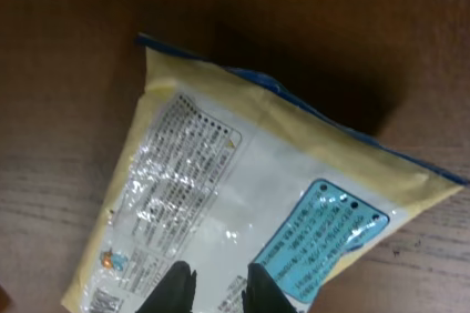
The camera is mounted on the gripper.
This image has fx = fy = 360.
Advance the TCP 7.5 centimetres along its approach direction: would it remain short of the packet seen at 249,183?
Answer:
No
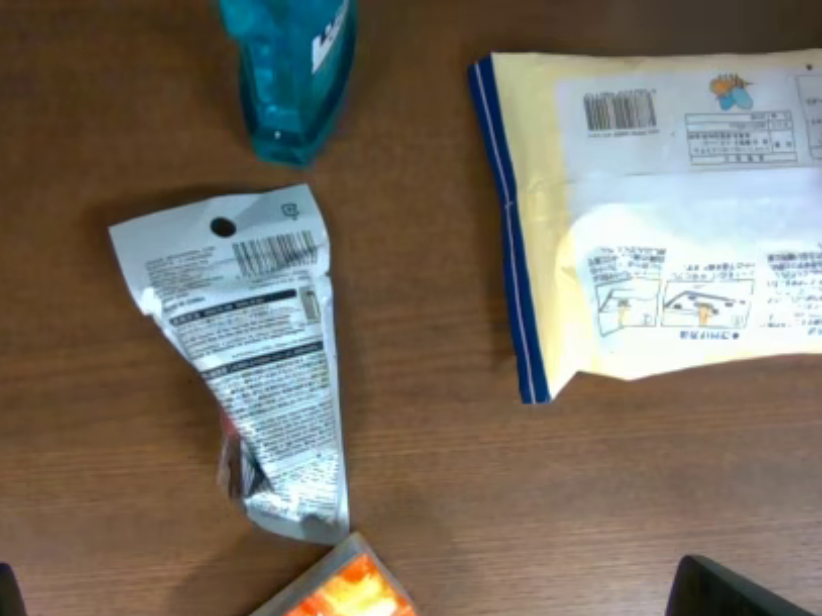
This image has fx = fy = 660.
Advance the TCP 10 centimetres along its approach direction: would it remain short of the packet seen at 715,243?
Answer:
Yes
